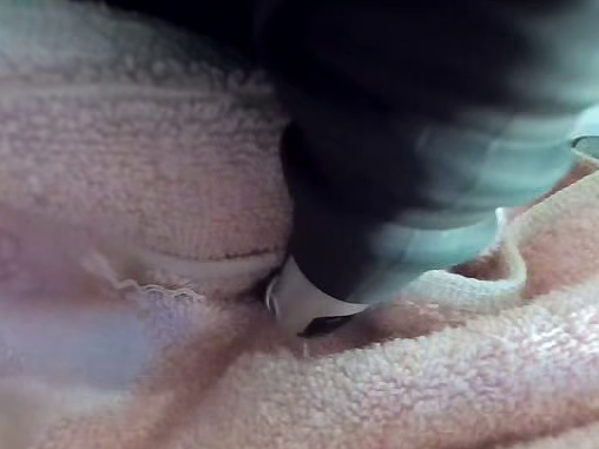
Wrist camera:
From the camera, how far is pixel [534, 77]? Pixel [534, 77] is at a depth of 5.0 cm.
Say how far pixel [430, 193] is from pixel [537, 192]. The distance separating pixel [430, 193] and pixel [537, 192] is roughly 2.4 cm.
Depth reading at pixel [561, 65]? Seen from the camera, pixel [561, 65] lies at a depth of 5.0 cm.
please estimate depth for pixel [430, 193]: The range from the camera to pixel [430, 193] is 7.3 cm.
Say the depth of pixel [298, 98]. The distance between the camera and pixel [298, 98] comes out to 7.0 cm.
